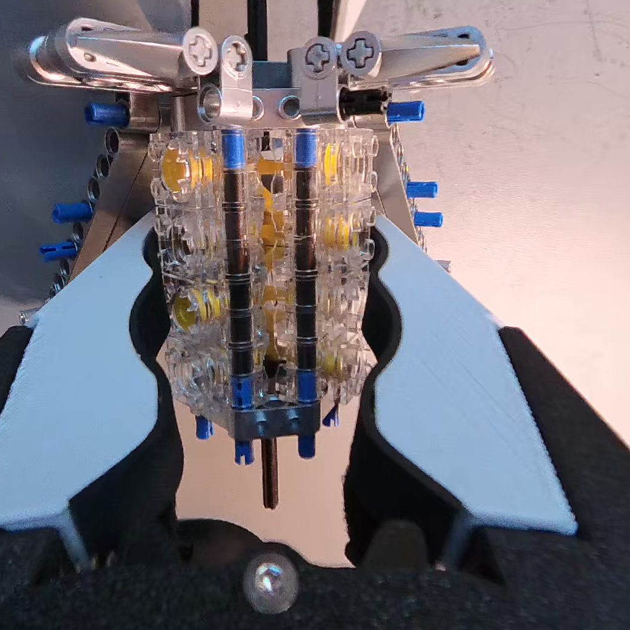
Prompt: Please report the distance between the lens and the spot at (x=285, y=166).
Response: 4.2 in

Prompt: What's the depth of the spot at (x=452, y=434) in this frame?
Response: 3.0 in

Prompt: Which has the larger depth value, the spot at (x=415, y=283) or the spot at (x=266, y=531)?
Response: the spot at (x=266, y=531)

Prompt: Tell me the distance from the viewpoint to the spot at (x=562, y=156).
Response: 8.7 in

Prompt: The spot at (x=161, y=227) is how far from the camera?
Response: 4.3 in

Prompt: What is the depth value of the spot at (x=181, y=115)?
Response: 4.2 in

Prompt: how far is it the spot at (x=452, y=434) to the spot at (x=562, y=156)
Response: 7.4 in

